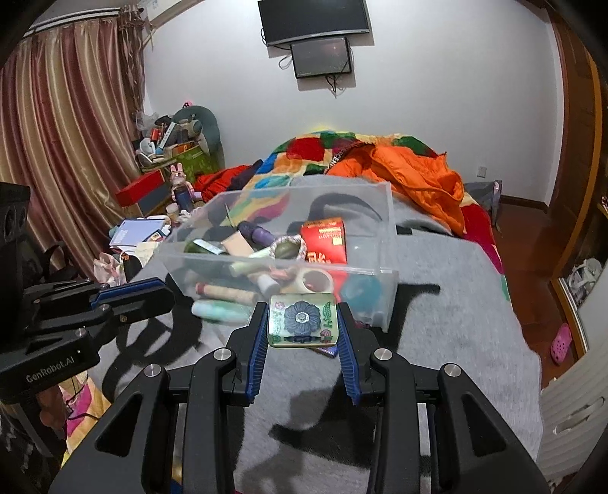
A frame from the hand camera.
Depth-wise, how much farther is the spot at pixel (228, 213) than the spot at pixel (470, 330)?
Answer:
approx. 203 mm
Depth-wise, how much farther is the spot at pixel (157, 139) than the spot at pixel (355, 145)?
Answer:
approx. 1080 mm
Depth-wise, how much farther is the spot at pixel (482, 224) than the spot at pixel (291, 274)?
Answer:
approx. 364 mm
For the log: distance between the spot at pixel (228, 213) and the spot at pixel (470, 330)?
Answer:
approx. 371 mm
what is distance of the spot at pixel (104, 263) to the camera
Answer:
approx. 724 mm
